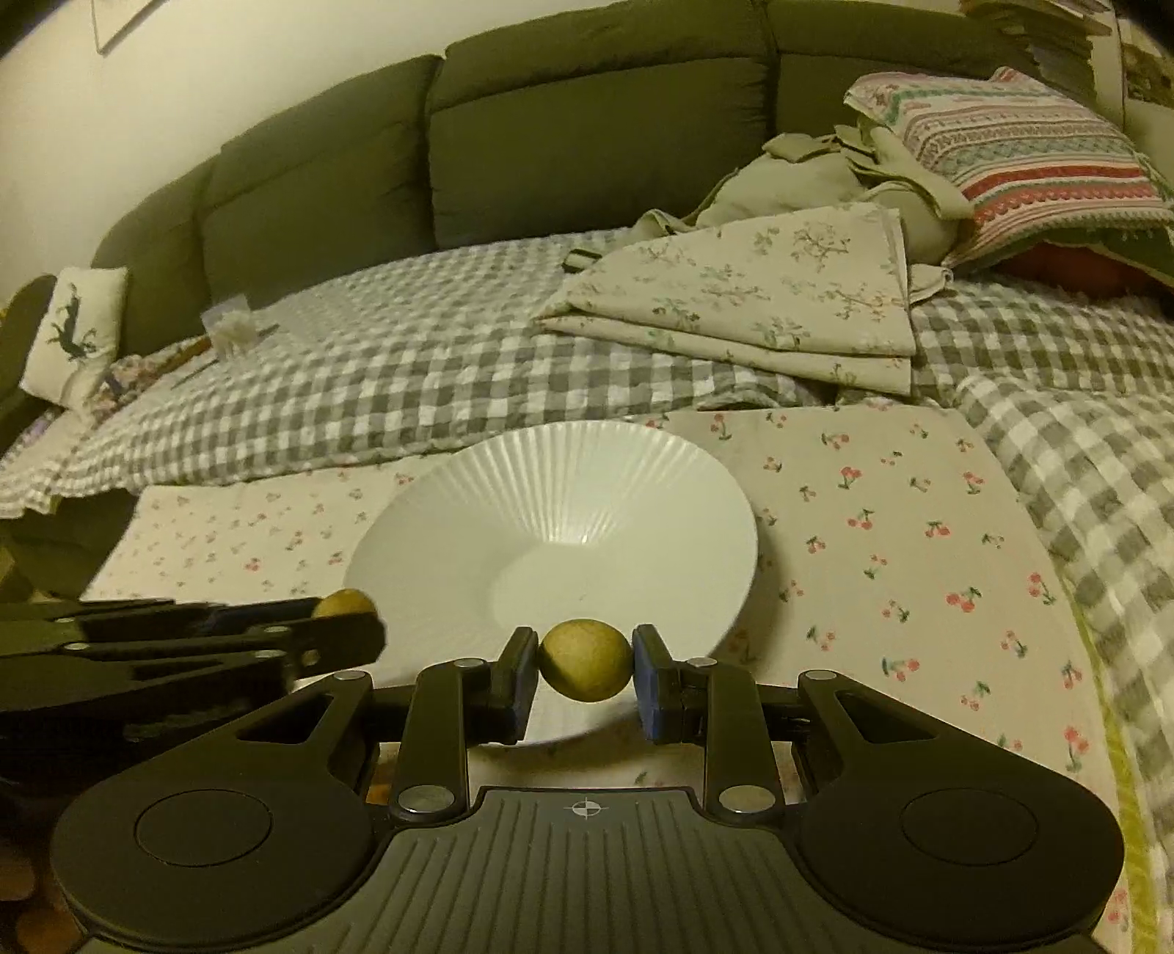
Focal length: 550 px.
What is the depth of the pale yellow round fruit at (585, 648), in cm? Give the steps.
Real size ≈ 2.0 cm
Edges: (585, 619), (585, 701)
Apparent size = 701 - 619 = 82 px
Distance from the camera = focal length · real size / apparent size = 550 · 2.0 / 82 = 13.4 cm
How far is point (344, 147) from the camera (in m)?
0.793
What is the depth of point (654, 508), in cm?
30.0
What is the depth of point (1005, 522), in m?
0.226
